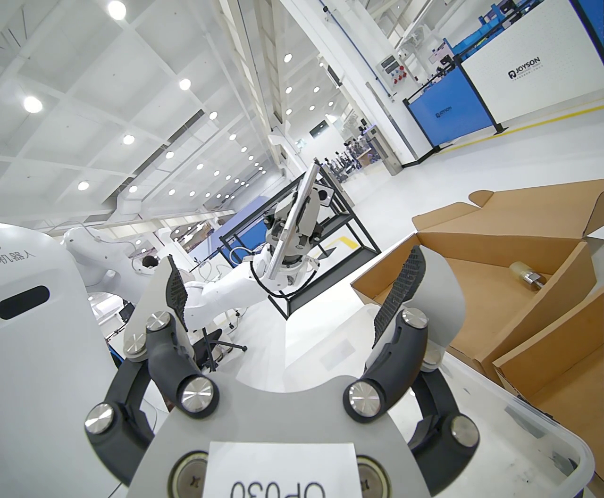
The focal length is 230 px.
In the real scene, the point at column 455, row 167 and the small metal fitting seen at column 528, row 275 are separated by three thousand one hundred seventy-five millimetres, point to point.
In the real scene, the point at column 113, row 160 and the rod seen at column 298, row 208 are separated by four thousand nine hundred fifty-seven millimetres, point to point.
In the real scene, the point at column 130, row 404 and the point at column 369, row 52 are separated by four thousand six hundred thirty-three millimetres, point to point.
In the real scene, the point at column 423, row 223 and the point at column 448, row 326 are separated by five hundred sixty-one millimetres, point to point.
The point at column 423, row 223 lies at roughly five hundred sixty-three millimetres from the camera.
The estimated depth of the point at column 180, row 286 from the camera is one hundred nine millimetres.
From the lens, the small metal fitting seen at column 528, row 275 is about three hundred fifteen millimetres away.
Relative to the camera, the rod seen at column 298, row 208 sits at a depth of two hundred eighty-two millimetres.
